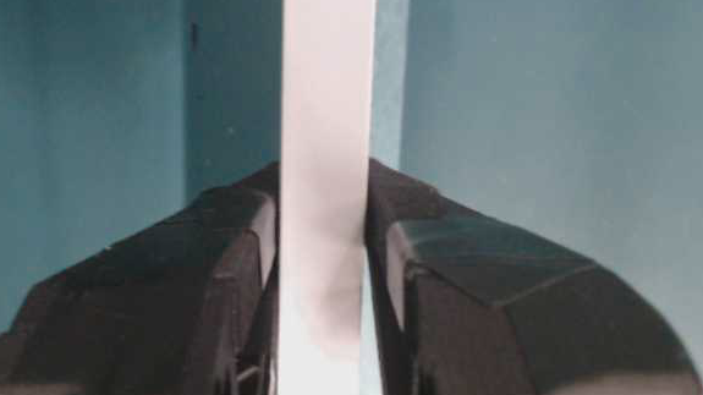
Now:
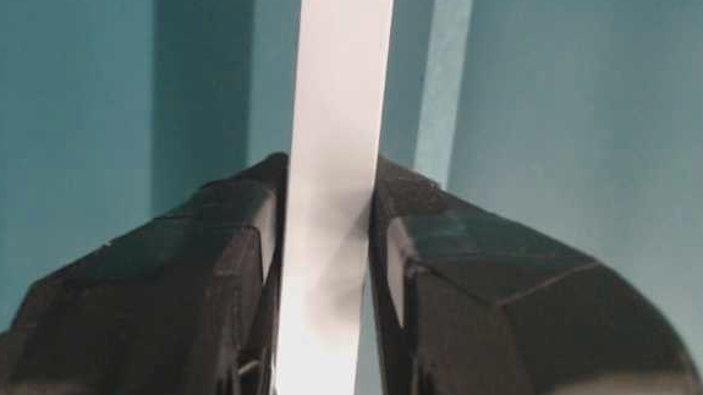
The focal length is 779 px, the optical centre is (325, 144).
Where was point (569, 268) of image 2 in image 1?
on the gripper
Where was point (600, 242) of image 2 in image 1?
hidden
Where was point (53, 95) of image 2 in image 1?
out of view
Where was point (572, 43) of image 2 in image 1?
[542, 62]
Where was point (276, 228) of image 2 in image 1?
moved
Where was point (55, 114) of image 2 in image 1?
out of view
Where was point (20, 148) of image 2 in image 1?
out of view
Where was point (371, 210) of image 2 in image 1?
moved
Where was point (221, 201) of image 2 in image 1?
on the gripper
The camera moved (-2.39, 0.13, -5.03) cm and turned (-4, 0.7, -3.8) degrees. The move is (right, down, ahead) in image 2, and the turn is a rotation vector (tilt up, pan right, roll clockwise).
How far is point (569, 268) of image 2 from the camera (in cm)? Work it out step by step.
Same point in image 1: it moves with the camera, so can't triangulate
Depth by eye ~ 10.1 cm
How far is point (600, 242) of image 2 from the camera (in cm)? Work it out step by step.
Same point in image 1: hidden, so can't triangulate
Depth by eye ~ 26.7 cm
